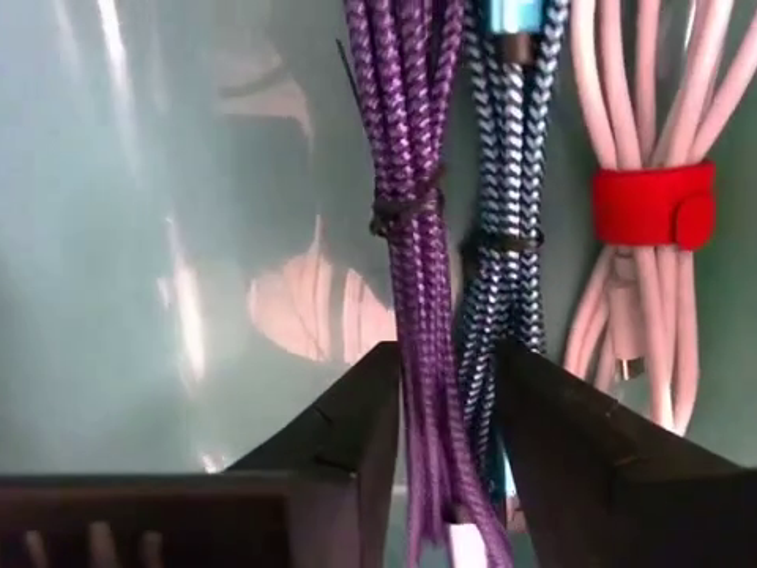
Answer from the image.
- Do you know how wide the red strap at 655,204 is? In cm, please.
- Probably around 1.3 centimeters.
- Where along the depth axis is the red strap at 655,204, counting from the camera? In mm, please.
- Depth: 87 millimeters.
